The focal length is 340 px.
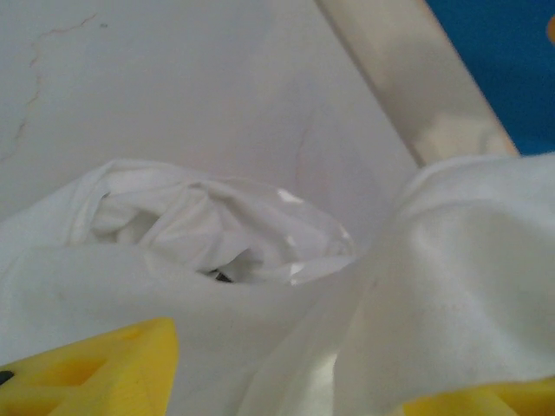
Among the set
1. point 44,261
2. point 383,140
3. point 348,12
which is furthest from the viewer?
point 348,12

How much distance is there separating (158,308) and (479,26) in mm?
598

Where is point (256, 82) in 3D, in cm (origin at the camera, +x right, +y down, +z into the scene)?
(-2.6, -15.0, 40.8)

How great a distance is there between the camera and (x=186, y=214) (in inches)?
10.44

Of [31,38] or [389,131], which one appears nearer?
[31,38]

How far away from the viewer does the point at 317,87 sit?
0.488 metres

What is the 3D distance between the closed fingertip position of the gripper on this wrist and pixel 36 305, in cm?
18.2

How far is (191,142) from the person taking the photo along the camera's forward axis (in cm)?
31.7

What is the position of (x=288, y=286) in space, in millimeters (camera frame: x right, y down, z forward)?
(9, 70, 302)

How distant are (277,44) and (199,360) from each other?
15.96 inches

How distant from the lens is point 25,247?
20.7cm

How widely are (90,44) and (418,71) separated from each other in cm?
51.9

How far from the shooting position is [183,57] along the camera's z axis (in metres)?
0.351

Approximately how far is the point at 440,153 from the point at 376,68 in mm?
198

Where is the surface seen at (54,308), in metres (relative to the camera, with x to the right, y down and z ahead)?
(-0.135, 0.061, 0.204)

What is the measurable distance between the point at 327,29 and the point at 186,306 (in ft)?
1.712

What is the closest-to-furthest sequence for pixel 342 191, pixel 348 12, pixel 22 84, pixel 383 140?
pixel 22 84
pixel 342 191
pixel 383 140
pixel 348 12

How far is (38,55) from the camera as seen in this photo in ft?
0.852

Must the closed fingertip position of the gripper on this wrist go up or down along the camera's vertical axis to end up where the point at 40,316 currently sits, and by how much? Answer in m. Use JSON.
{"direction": "down", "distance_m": 0.030}

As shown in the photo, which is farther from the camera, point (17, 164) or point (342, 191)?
point (342, 191)

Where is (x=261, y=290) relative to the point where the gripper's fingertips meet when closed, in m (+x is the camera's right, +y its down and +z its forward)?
(-0.015, 0.034, 0.190)

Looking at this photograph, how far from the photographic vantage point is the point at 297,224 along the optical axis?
1.177 ft

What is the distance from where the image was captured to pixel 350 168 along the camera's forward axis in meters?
0.462

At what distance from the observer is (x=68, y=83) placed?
26.6 centimetres

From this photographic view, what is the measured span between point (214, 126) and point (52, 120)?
0.140 meters

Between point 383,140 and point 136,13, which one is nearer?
point 136,13

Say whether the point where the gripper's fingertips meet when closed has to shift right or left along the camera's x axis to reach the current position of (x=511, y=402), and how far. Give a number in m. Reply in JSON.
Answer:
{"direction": "right", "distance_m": 0.039}
